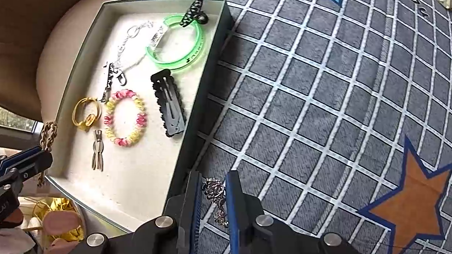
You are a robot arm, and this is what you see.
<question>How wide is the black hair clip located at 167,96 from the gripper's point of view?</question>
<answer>About 2.8 cm</answer>
